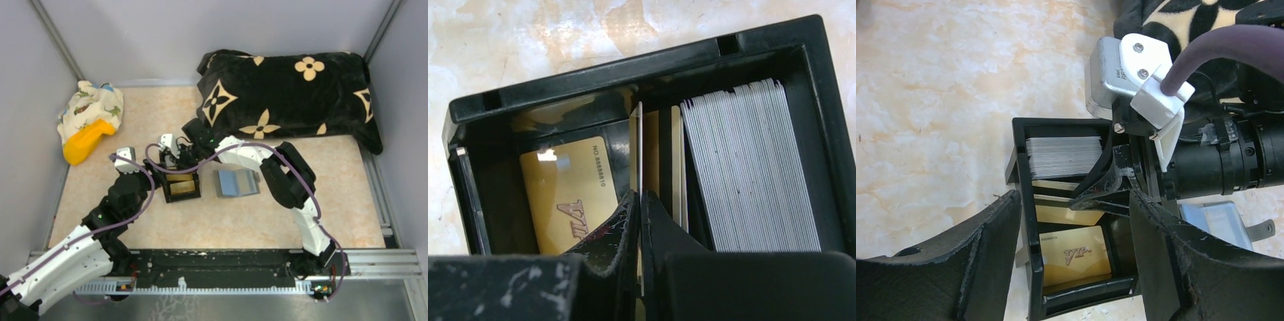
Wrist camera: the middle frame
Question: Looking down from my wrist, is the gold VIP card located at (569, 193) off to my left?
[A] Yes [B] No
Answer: A

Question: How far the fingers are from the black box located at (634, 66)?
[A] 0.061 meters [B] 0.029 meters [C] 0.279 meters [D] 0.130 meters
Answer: A

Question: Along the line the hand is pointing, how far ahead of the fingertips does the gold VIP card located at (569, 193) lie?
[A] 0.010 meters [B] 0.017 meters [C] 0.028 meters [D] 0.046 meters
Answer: C

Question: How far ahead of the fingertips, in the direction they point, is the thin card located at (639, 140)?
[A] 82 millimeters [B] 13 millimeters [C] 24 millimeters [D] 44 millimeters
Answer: C

